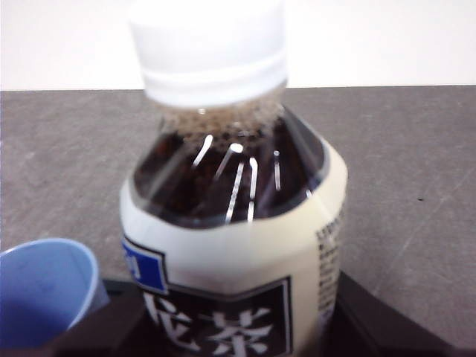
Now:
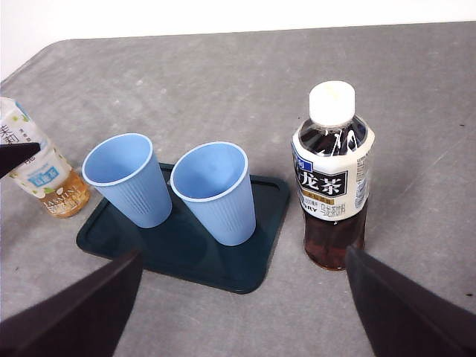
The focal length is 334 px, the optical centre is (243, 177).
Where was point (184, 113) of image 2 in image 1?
[50, 185]
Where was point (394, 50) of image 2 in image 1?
[323, 113]
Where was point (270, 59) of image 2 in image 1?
hidden
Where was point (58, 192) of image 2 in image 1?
out of view
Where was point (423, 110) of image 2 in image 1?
[369, 181]
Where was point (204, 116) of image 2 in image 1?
[79, 189]
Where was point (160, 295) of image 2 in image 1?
out of view
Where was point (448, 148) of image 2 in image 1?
[412, 231]
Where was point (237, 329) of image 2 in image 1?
out of view
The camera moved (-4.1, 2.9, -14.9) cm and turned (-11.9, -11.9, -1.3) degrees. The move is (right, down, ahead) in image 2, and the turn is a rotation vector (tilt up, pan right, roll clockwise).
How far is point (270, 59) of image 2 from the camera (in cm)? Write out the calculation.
In image 1: hidden, so can't triangulate
Depth by eye ≈ 65.4 cm
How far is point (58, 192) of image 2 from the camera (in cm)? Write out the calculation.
In image 1: out of view, so can't triangulate
Depth by eye ≈ 45.3 cm
